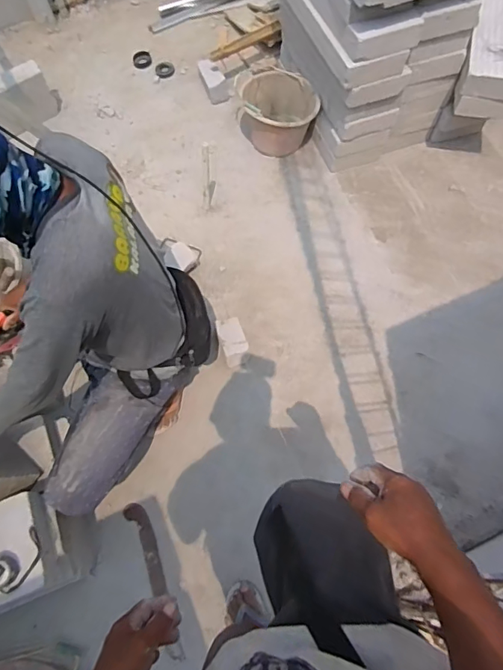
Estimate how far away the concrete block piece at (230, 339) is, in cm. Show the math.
Opposite edges: (223, 319), (240, 366)
Real size ≈ 15.3 cm
Size in pixels = sqrt((240 - 223)^2 + (366 - 319)^2) = 50 px
Focal length ≈ 470 px
Depth = focal length * real size / size in pixels = 470 * 15.3 / 50 = 143.8 cm
